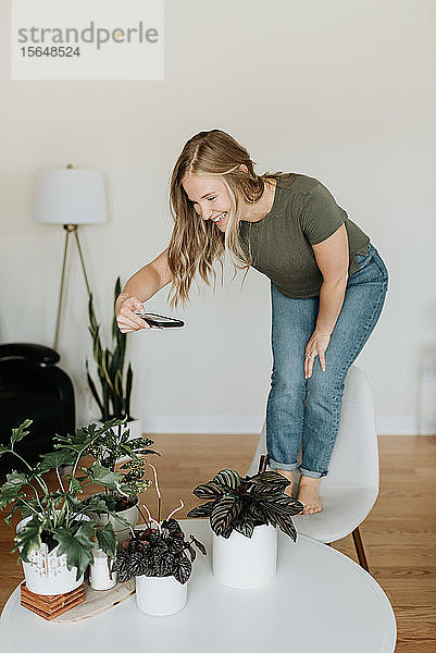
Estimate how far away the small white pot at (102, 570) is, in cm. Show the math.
Endpoints: (101, 549), (101, 591)
Physical span ≈ 8.2 cm
Span in pixels = 591 - 549 = 42 px
Focal length ≈ 740 px
Distance from the camera = focal length · physical span / span in pixels = 740 · 8.2 / 42 = 144.5 cm
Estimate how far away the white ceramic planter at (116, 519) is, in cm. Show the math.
Endpoints: (89, 511), (123, 541)
Physical span ≈ 9.6 cm
Span in pixels = √((123 - 89)² + (541 - 511)²) = 45 px
Distance from the camera = focal length · physical span / span in pixels = 740 · 9.6 / 45 = 157.9 cm
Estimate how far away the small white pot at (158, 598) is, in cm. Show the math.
Endpoints: (135, 596), (187, 596)
Physical span ≈ 9.9 cm
Span in pixels = 187 - 135 = 52 px
Distance from the camera = focal length · physical span / span in pixels = 740 · 9.9 / 52 = 140.9 cm
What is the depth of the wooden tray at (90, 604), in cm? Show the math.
Endpoints: (54, 620), (135, 585)
Physical span ≈ 17.1 cm
Span in pixels = √((135 - 54)² + (620 - 585)²) = 88 px
Distance from the camera = focal length · physical span / span in pixels = 740 · 17.1 / 88 = 143.8 cm
